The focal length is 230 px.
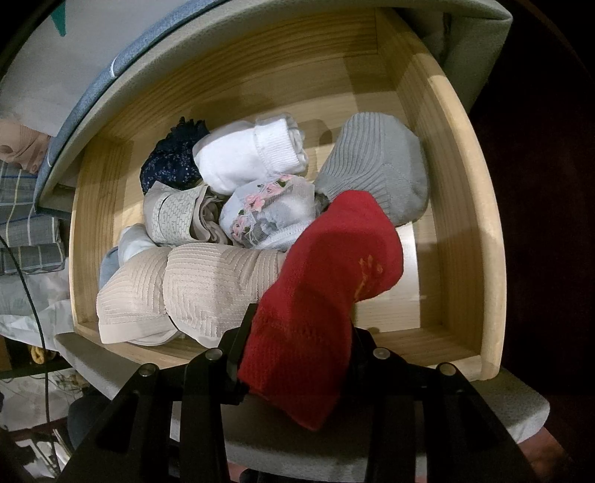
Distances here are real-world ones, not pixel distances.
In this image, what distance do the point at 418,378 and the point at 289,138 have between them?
5.71 inches

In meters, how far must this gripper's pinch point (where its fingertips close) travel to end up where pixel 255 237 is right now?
0.05

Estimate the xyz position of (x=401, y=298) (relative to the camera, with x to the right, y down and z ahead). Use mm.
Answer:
(75, 33, 150)

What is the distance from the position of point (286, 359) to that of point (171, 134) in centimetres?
22.6

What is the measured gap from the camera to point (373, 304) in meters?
0.16

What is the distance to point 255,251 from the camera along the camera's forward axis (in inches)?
5.32

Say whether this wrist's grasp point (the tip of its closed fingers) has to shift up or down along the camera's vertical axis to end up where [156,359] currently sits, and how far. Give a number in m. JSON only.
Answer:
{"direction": "down", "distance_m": 0.037}

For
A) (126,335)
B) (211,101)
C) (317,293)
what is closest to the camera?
(317,293)

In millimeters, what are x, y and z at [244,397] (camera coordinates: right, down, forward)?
(-19, 54, 72)

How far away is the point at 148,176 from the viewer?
7.43 inches

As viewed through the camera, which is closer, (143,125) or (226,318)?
(226,318)

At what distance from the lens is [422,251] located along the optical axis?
0.480 ft

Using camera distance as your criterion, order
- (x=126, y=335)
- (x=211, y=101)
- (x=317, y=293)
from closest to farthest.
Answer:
(x=317, y=293) → (x=126, y=335) → (x=211, y=101)

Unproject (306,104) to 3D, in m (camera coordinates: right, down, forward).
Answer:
(0.010, -0.134, 0.179)

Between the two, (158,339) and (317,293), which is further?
(158,339)

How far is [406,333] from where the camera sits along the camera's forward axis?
0.461ft

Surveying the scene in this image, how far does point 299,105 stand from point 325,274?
0.17 meters

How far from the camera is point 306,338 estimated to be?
0.250 ft

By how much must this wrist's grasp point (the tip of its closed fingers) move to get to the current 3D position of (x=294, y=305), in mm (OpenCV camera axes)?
(-2, -17, -47)

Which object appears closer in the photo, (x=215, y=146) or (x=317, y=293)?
(x=317, y=293)

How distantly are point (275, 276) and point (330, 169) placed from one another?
75mm

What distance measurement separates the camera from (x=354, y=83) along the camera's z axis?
0.544 ft

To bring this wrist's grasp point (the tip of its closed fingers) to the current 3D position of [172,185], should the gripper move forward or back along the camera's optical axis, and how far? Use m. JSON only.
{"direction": "forward", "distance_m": 0.056}

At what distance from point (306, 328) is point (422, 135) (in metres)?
0.15

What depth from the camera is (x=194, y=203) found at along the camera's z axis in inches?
6.07

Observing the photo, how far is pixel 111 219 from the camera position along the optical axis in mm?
248

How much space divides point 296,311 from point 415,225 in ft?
0.38
